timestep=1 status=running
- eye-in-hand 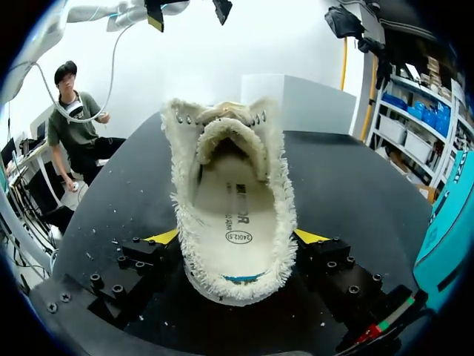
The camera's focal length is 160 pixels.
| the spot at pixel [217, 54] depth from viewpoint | 107.6 cm. |
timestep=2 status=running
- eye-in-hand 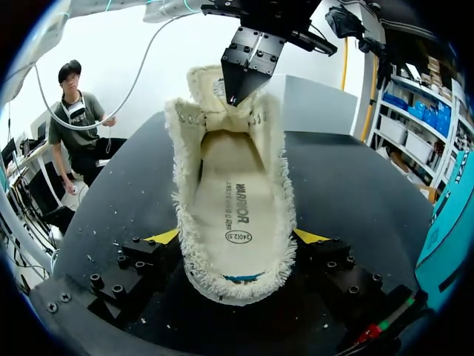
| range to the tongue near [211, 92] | 16.9 cm. |
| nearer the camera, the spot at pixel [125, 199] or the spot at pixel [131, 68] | The spot at pixel [125, 199]. |
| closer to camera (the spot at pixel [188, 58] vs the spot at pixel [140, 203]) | The spot at pixel [140, 203]. |
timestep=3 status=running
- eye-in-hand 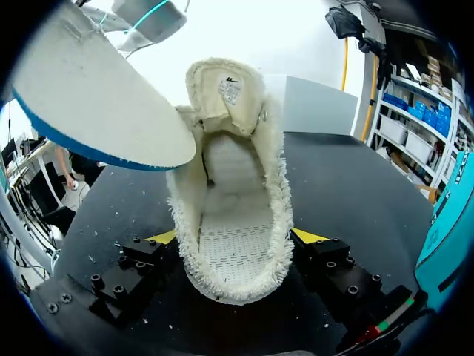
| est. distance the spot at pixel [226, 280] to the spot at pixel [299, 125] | 38.6 cm. |
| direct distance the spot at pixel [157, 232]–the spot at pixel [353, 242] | 18.9 cm. |
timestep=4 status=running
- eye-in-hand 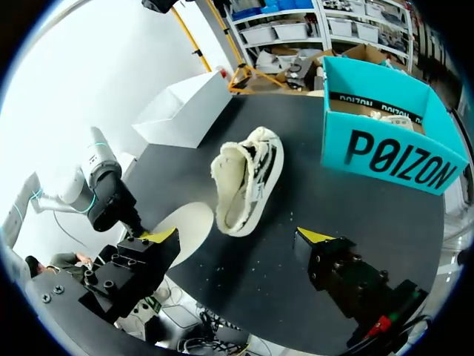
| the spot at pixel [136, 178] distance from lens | 58.9 cm. |
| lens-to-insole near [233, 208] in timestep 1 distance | 12.0 cm. |
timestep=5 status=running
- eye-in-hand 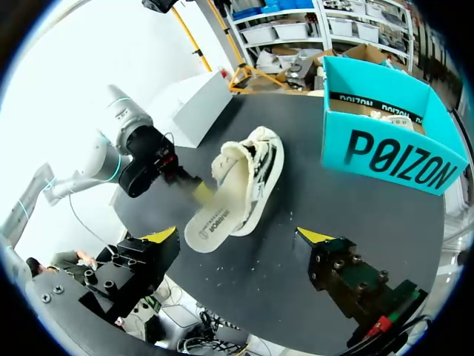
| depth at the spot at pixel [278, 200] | 31.9 cm. |
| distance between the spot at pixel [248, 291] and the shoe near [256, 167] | 23.8 cm. |
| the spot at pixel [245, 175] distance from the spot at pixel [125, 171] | 20.9 cm. |
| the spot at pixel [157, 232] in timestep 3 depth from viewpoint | 12.3 cm. |
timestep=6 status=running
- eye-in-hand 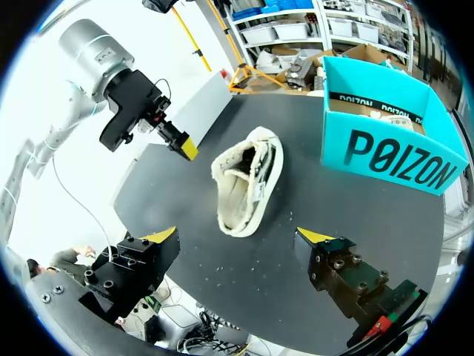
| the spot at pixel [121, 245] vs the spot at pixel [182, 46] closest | The spot at pixel [121, 245]. |
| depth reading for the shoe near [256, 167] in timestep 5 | 26.5 cm. |
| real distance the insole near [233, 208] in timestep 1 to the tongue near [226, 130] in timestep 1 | 6.1 cm. |
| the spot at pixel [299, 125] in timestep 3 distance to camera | 37.0 cm. |
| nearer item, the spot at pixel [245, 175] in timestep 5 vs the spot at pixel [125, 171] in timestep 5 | The spot at pixel [125, 171] in timestep 5. |
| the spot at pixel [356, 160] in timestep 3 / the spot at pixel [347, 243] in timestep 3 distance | 23.8 cm. |
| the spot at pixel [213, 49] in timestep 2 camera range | 106.3 cm. |
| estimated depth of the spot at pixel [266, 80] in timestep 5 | 194.6 cm. |
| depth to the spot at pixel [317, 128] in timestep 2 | 38.6 cm. |
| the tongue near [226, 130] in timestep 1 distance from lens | 11.6 cm. |
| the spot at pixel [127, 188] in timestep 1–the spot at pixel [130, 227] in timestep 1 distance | 7.0 cm. |
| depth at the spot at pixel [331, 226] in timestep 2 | 13.4 cm. |
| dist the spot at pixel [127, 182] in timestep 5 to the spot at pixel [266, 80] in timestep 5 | 231.8 cm. |
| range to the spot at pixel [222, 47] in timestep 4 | 162.3 cm. |
